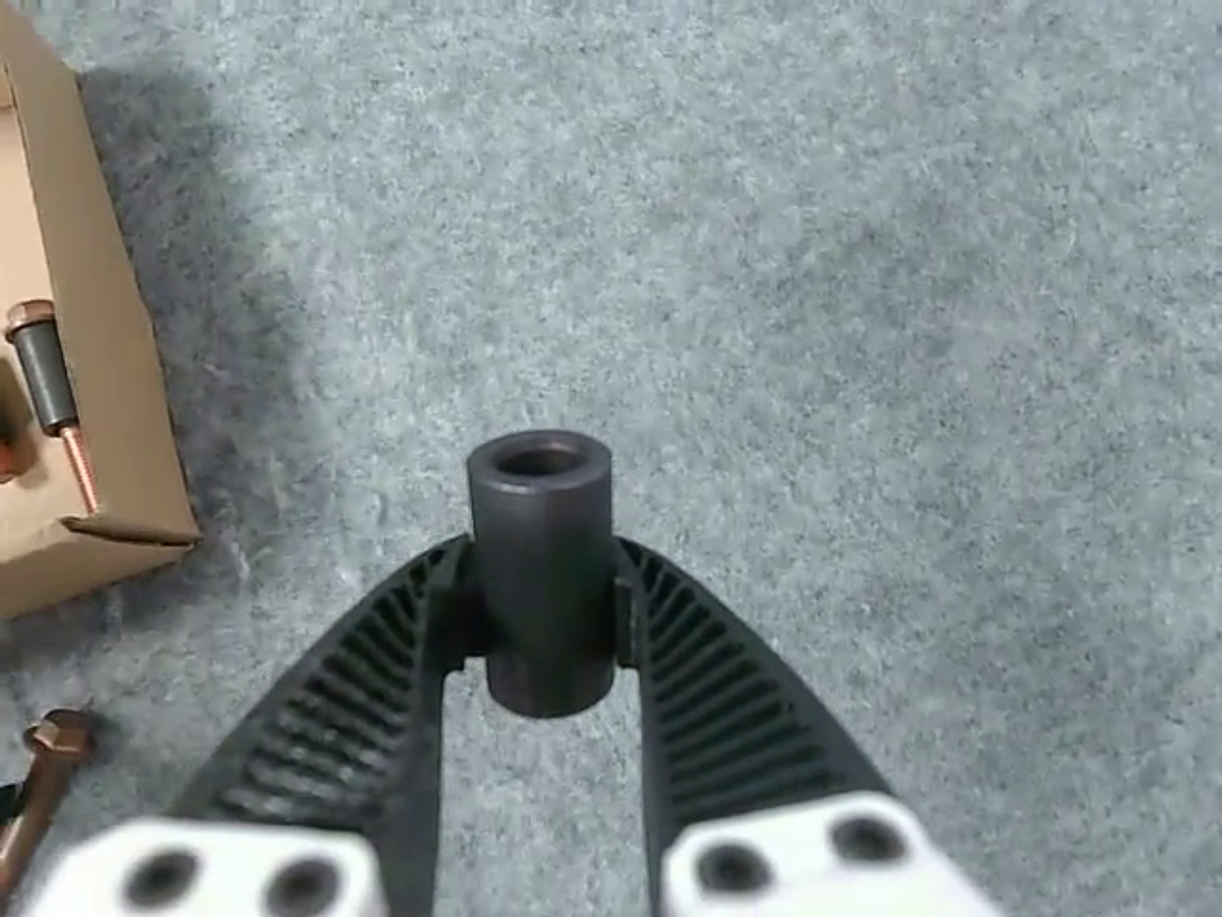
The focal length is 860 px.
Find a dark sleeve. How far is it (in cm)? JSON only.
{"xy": [539, 537], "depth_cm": 11.9}
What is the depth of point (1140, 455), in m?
0.267
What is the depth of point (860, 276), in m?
0.282
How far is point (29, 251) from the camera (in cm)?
29.2
